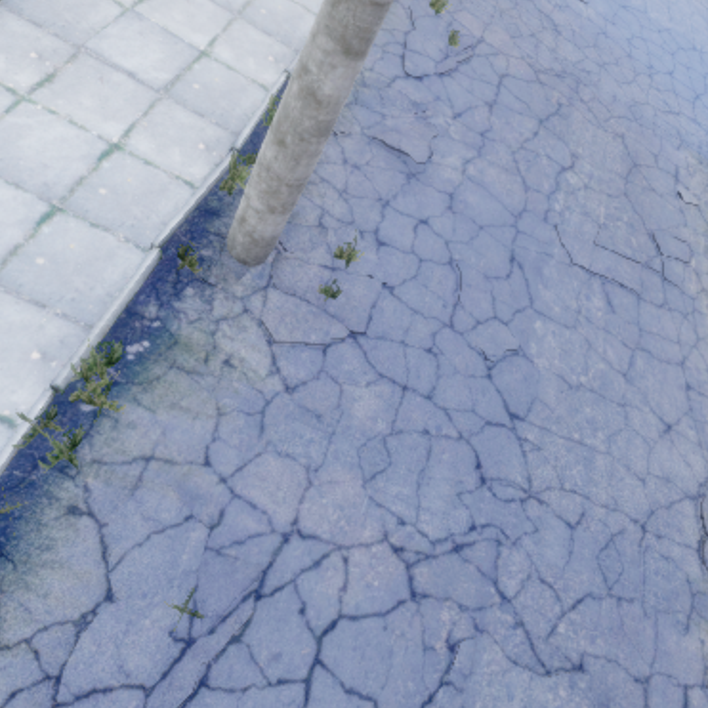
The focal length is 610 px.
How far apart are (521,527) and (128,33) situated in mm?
7533

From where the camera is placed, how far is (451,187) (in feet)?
28.1

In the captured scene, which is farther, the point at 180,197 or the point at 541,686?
the point at 180,197

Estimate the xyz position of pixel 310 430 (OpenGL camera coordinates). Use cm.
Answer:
(-40, -72, -650)

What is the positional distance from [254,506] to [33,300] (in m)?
2.77

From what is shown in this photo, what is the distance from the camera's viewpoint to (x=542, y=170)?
9.51 m

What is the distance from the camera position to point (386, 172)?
822cm

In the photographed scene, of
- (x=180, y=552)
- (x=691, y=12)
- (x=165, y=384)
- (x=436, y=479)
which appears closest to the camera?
(x=180, y=552)

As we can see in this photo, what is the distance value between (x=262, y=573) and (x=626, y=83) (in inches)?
461

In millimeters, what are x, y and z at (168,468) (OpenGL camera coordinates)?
(-1583, -951, -5933)

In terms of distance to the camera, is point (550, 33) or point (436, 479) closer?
point (436, 479)

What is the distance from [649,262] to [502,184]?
2916 mm

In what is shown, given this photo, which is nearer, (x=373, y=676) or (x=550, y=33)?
(x=373, y=676)

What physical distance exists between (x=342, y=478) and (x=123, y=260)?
3.11 m

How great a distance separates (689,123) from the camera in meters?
12.1

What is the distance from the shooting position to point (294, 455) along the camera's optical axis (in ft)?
20.9

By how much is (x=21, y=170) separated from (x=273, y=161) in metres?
2.79

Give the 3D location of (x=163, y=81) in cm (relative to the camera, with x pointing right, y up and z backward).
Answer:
(-231, 337, -745)

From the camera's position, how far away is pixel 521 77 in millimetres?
10368

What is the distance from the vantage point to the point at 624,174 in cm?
1035

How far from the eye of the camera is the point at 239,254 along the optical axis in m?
6.76

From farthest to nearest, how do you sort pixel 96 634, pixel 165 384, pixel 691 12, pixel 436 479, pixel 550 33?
pixel 691 12
pixel 550 33
pixel 436 479
pixel 165 384
pixel 96 634

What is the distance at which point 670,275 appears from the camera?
9.60 metres
